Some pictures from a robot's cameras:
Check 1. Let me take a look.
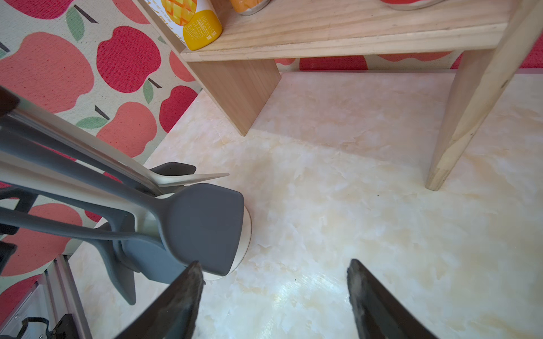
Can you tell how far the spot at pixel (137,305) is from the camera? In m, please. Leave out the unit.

0.364

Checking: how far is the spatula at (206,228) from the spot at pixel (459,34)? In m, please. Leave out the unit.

0.266

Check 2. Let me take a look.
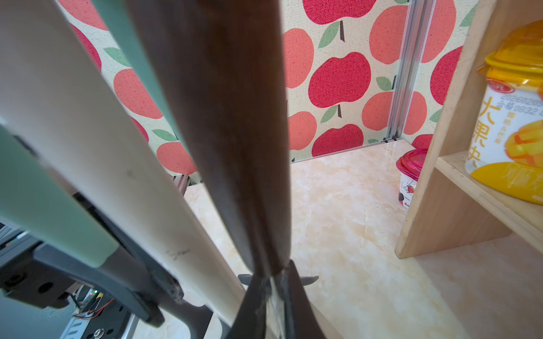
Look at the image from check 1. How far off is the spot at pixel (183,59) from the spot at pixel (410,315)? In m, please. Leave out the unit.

0.398

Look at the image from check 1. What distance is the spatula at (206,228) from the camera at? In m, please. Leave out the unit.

0.219

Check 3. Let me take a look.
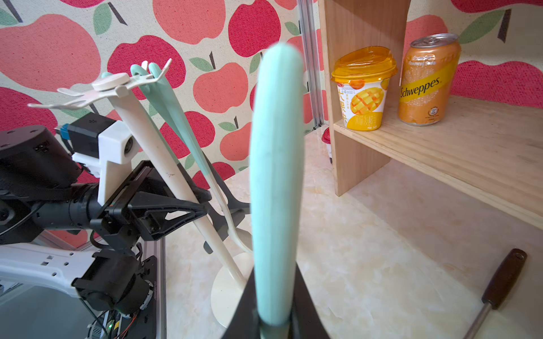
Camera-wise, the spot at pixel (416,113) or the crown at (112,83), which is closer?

crown at (112,83)

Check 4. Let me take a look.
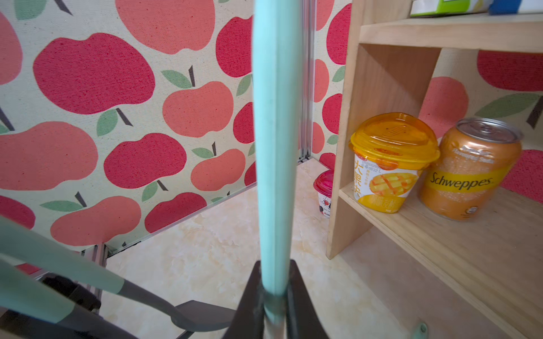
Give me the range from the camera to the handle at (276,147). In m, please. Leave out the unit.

0.052

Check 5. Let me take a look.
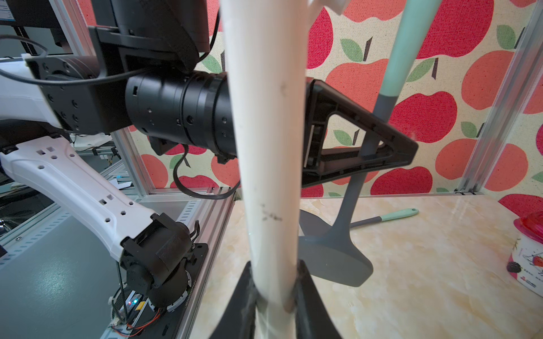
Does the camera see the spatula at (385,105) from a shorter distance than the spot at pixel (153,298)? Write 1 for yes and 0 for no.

1

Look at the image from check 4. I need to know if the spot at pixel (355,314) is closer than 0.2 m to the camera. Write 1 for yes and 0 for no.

0

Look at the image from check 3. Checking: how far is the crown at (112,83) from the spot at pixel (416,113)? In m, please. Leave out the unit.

0.395

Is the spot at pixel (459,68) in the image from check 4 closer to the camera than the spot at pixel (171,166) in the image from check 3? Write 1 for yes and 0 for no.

0

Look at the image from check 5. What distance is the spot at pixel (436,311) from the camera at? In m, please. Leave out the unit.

0.301

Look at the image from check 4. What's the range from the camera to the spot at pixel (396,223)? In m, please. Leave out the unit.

0.267

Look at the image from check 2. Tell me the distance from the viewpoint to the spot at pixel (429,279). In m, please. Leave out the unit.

0.311

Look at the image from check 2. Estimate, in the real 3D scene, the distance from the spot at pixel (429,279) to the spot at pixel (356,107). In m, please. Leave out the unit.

0.451

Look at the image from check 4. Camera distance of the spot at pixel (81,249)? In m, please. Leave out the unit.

0.525

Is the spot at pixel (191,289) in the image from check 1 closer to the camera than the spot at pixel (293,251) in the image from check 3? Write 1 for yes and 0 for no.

0

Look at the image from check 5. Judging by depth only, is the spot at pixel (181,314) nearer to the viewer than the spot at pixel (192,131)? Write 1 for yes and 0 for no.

0

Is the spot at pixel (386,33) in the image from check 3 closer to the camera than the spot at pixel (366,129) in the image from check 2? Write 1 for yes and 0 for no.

1

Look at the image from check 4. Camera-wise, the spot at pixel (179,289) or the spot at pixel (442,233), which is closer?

spot at pixel (442,233)

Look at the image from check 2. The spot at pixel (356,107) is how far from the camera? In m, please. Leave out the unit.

0.604

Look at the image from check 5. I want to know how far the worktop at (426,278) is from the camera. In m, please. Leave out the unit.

0.346

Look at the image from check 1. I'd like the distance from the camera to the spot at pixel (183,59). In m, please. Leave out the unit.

0.330

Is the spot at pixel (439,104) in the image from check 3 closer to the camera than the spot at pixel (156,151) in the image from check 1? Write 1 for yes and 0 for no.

1

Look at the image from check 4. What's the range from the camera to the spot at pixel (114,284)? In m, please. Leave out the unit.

0.142

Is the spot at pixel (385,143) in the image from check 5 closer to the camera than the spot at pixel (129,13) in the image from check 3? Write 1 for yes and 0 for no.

1

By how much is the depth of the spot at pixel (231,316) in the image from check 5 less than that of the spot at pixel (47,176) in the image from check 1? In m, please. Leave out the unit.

0.084

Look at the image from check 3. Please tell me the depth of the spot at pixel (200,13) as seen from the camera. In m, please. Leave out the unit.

0.532

